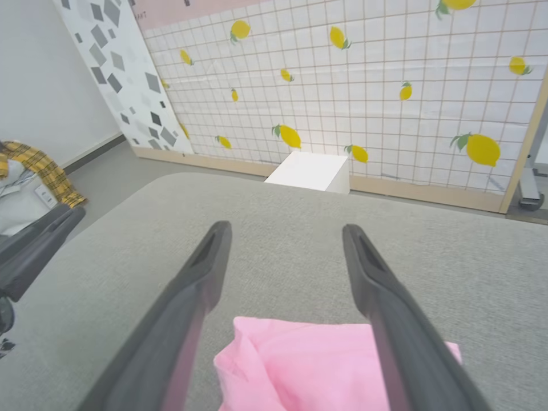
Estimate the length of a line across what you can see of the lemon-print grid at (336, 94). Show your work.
Physical size ≈ 120.7 cm
Edge pixels: (168, 93), (536, 97)
Size in the image = √((536 − 168)² + (97 − 93)²) = 368 px
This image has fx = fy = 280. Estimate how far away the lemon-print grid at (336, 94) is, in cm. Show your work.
Depth = focal length × physical size / size in the image = 280 × 120.7 / 368 = 91.8 cm
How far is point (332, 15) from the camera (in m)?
0.706
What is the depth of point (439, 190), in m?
0.851
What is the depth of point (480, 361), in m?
0.227
